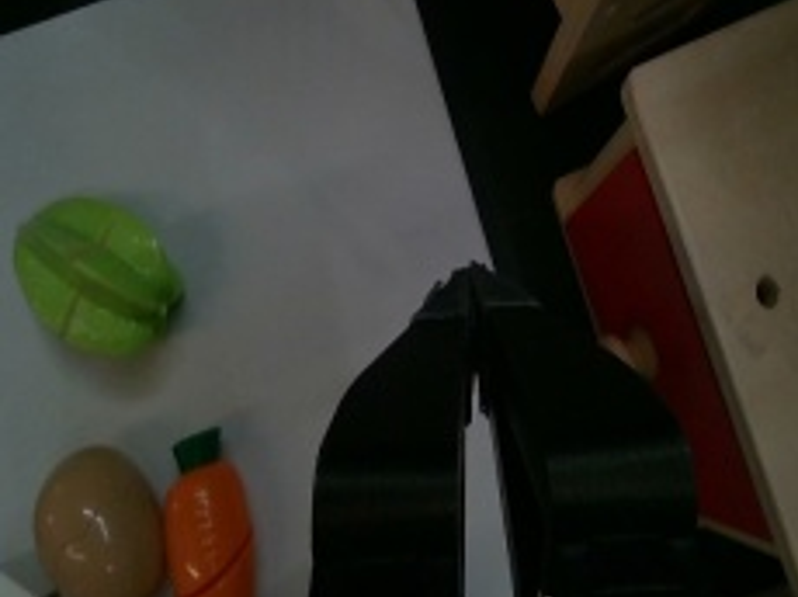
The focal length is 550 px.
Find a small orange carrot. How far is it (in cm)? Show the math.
Location: (209, 553)
Edges: (168, 551), (255, 551)
Size in the image = 255 - 168 = 87 px
True size: about 3.4 cm
Distance from the camera = focal length * true size / size in the image = 550 * 3.4 / 87 = 21.5 cm
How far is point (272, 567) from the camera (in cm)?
24.9
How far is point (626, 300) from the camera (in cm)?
25.2
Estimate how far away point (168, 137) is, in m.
0.284
